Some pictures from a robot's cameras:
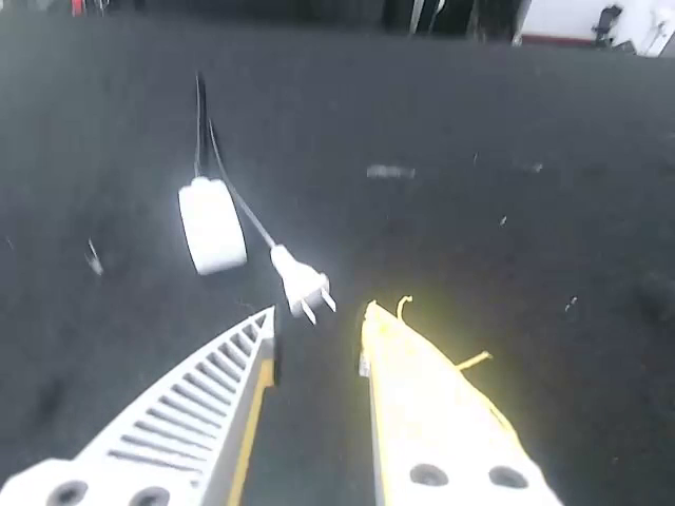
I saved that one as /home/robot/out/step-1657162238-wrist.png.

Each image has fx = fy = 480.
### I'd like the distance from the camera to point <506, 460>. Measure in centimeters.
Approx. 7.7 centimetres

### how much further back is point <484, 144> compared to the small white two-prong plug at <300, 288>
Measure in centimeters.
Approx. 8.8 centimetres

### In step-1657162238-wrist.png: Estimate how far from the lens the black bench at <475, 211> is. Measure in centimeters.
Approx. 33.0 centimetres

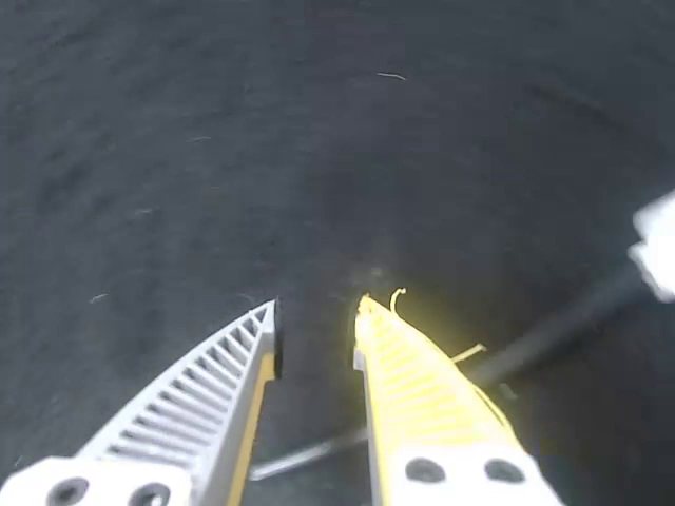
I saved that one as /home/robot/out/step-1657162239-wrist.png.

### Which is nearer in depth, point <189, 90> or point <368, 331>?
Point <368, 331>

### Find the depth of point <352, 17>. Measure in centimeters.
Approx. 18.3 centimetres

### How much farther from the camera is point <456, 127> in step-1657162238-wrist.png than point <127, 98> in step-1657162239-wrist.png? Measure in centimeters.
21.1 centimetres

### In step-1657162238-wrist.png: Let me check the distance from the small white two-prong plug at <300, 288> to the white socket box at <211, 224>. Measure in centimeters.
Approx. 6.5 centimetres

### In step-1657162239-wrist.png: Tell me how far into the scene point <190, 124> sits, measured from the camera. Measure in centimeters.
Approx. 17.5 centimetres

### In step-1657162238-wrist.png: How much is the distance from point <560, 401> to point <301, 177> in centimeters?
Approx. 21.8 centimetres

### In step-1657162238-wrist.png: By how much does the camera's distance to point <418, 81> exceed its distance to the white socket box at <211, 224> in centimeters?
Approx. 14.9 centimetres

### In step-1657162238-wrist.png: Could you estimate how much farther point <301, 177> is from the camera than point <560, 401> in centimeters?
Approx. 11.0 centimetres

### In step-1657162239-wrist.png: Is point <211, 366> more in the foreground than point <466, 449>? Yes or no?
No

